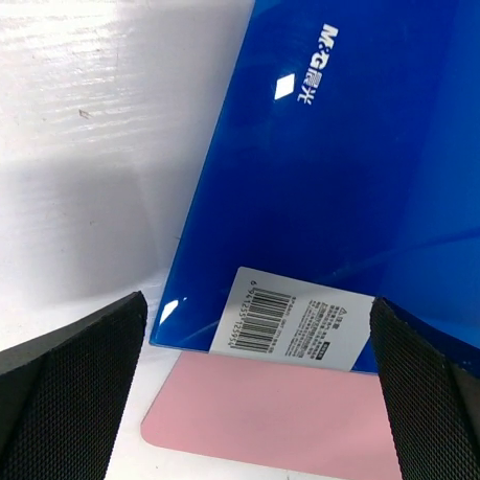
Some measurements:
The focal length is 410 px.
- How far am I from the pink sheet located at (283, 424), measured at the fingertips? Report lengths in cm. Format: JSON
- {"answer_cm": 10.8}
- So is the folder located at (409, 177) left of the fingers, or right of them? Format: JSON
- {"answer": "right"}
- Along the line the hand is pointing, how far ahead of the fingertips does the folder located at (409, 177) lie? Report lengths in cm. Format: JSON
- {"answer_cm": 4.8}
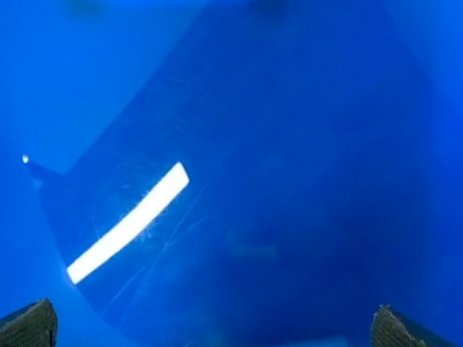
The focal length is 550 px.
- How far am I from the clipboard located at (219, 145), measured at the fingertips? Report lengths in cm. Format: JSON
- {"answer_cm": 10.7}
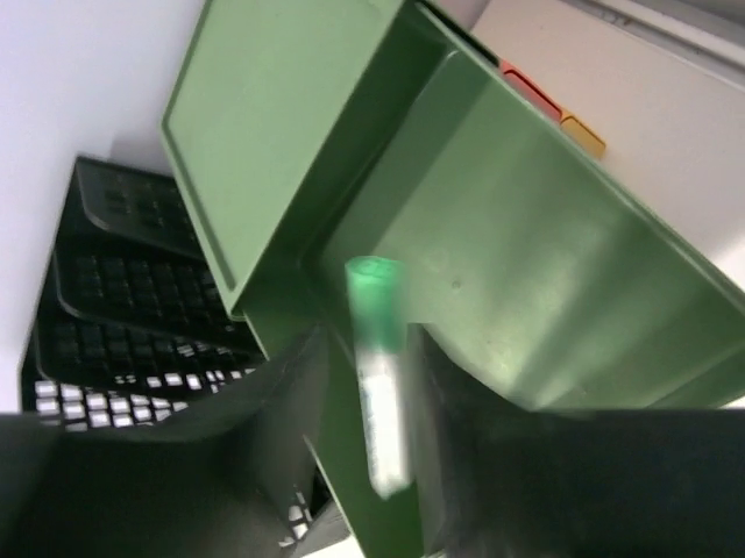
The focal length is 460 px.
- How far am I from the pulled-out green drawer located at (523, 267), measured at the fingertips? Report lengths in cm. Format: JSON
- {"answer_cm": 9.9}
